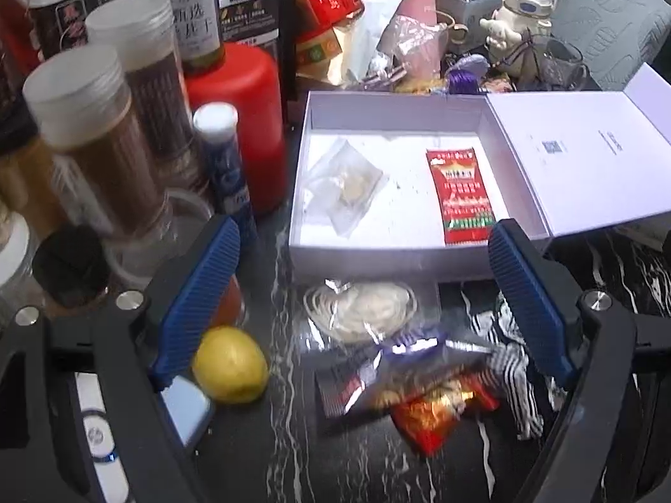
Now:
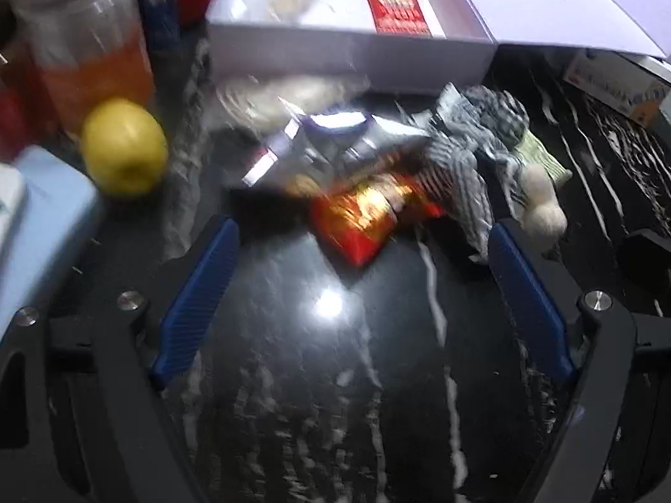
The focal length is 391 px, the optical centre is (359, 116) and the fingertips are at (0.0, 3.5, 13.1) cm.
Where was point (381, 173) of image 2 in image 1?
[450, 380]
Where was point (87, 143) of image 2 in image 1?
[197, 368]
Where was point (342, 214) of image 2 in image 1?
[418, 418]
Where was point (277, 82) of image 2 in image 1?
[355, 292]
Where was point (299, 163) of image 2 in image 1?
[383, 384]
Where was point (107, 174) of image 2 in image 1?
[220, 393]
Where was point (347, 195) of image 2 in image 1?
[423, 402]
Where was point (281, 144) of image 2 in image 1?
[367, 373]
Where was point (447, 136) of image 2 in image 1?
[504, 346]
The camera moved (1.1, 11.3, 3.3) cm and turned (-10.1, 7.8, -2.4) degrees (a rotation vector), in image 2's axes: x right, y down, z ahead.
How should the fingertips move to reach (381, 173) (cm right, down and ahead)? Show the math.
Match in image 1: (450, 380)
Lens distortion: too large to triangulate
Estimated depth ≈ 22.9 cm
Right of the camera = (x − centre x) × depth / focal length = (381 − 359) × 22.9 / 391 = 1.3 cm
Down from the camera = (y − centre y) × depth / focal length = (173 − 116) × 22.9 / 391 = 3.3 cm
Offset = (right, down, depth) − fingertips = (1.3, 3.3, 22.9) − (0.0, 3.5, 13.1) = (1.3, -0.2, 9.8) cm
Would the fingertips close on that exact spot? no
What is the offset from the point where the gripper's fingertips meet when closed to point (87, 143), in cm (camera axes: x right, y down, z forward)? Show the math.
Match in image 1: (197, 368)
Lens distortion: too large to triangulate
Estimated depth ≈ 18.2 cm
Right of the camera ≈ -15.4 cm
Down from the camera ≈ 1.6 cm
Offset = (right, down, depth) − fingertips = (-15.4, 1.6, 18.2) − (0.0, 3.5, 13.1) = (-15.4, -1.9, 5.1) cm
Would the fingertips close on that exact spot? no
